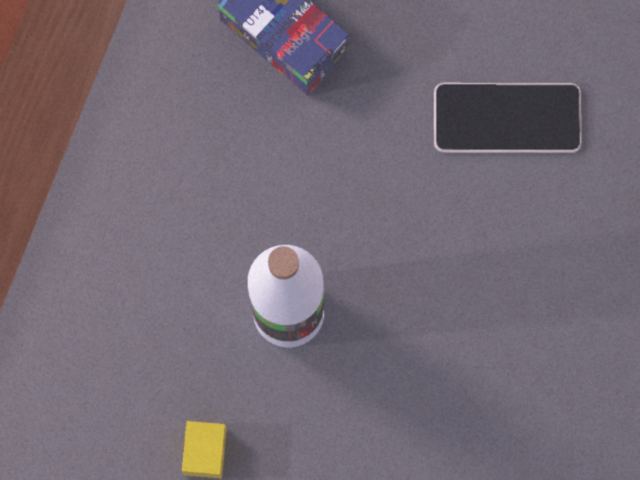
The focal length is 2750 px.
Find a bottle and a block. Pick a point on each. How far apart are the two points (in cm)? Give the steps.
Bottle: pixel (286, 295), depth ≈ 271.7 cm
Block: pixel (204, 449), depth ≈ 287.5 cm
Difference in the image plane ≈ 18.6 cm
Depth difference = 287.5 − 271.7 = 15.8 cm
Straight-line distance = √(difference in the image plane² + depth difference²) = √(18.6² + 15.8²) = 24.4 cm
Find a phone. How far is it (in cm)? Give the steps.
Pixel: (507, 118)
Opposite edges: (434, 118), (580, 118)
Span in the image = 580 − 434 = 146 px
Actual span ≈ 15.8 cm
Depth = focal length × actual span ÷ span in the image = 2750 × 15.8 ÷ 146 = 297.6 cm
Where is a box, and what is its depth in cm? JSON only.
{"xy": [289, 37], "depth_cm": 292.7}
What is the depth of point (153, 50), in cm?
299.9
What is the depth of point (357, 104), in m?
2.986
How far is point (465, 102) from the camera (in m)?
2.977
